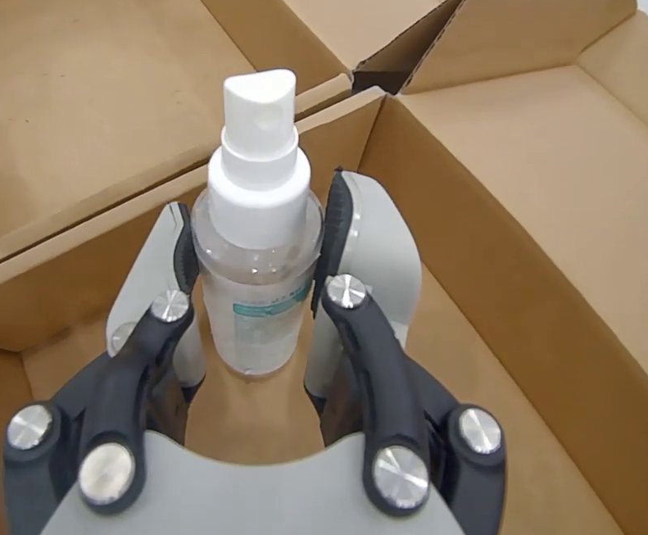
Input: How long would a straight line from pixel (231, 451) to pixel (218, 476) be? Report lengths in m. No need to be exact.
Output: Best guess: 0.13 meters.
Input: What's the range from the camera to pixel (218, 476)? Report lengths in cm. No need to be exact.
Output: 6 centimeters from the camera.
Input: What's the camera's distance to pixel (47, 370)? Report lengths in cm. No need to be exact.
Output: Roughly 18 centimeters from the viewpoint.
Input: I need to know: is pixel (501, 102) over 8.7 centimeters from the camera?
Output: Yes.
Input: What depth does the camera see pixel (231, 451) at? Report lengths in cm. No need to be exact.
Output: Roughly 18 centimeters.
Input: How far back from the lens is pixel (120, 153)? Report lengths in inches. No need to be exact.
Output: It's about 9 inches away.
